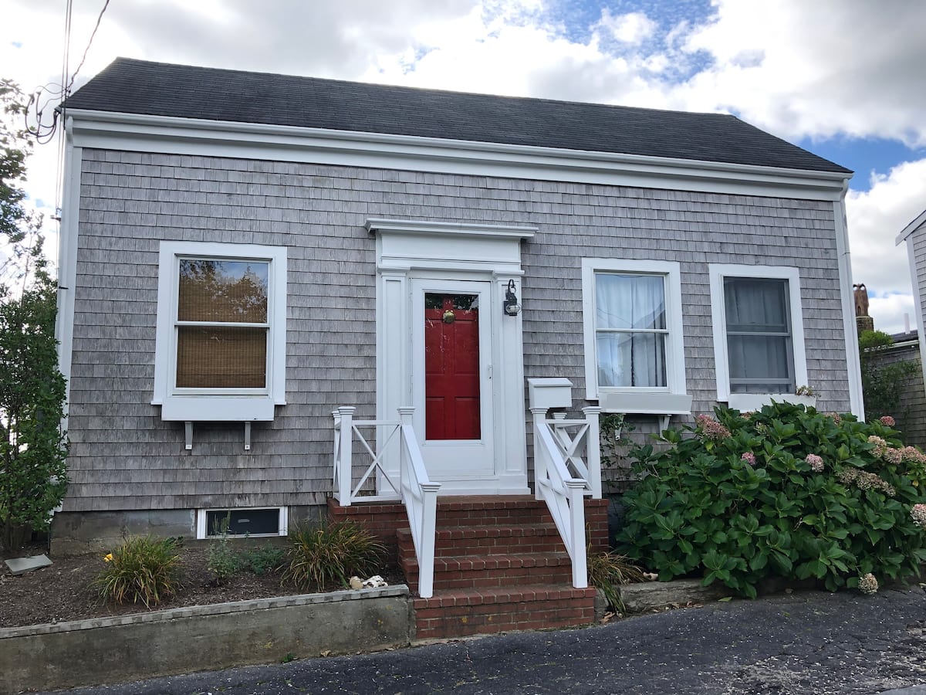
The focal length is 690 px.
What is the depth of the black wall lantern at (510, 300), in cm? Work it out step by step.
Opposite edges: (509, 279), (512, 316)
Real span: about 34.3 cm
Span in the image = sqrt((512 - 509)^2 + (316 - 279)^2) = 37 px
Distance = focal length * real span / span in the image = 690 * 34.3 / 37 = 639.6 cm
